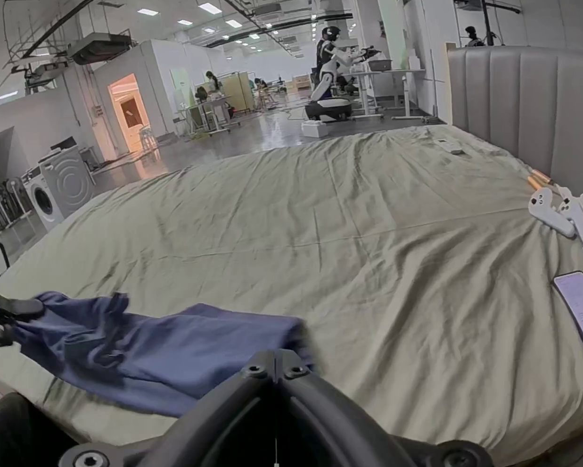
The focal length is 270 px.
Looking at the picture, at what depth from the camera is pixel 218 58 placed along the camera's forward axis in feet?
20.66

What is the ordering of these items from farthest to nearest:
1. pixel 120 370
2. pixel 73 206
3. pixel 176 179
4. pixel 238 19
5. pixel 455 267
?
pixel 238 19 → pixel 73 206 → pixel 176 179 → pixel 455 267 → pixel 120 370

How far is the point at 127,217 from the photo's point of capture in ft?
2.63

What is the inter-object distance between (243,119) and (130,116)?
134.72 inches

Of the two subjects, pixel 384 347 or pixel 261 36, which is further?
pixel 261 36

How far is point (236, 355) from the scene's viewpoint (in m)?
0.28

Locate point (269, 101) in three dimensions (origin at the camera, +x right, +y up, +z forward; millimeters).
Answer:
(-572, 3624, 6772)

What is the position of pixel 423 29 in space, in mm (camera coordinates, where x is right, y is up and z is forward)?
(1742, 2616, 2526)

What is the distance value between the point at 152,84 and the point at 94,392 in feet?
25.62

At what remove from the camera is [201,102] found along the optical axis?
5835 mm

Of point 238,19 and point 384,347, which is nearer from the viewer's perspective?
point 384,347

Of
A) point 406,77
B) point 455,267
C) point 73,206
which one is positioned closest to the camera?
point 455,267

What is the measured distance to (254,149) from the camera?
3.45 meters

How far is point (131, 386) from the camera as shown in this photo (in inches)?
10.59

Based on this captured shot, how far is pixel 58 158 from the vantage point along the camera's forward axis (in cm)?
196.2

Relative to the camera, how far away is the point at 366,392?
24.2 cm

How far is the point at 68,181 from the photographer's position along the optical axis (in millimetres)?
2098

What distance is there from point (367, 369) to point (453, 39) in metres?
3.00

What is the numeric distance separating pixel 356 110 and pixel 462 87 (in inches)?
144.98

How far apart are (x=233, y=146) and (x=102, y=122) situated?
526.8 centimetres

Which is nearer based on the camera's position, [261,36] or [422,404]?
[422,404]

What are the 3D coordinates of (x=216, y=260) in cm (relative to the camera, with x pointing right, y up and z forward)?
(-14.3, -5.1, 49.2)

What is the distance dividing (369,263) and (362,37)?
6014mm
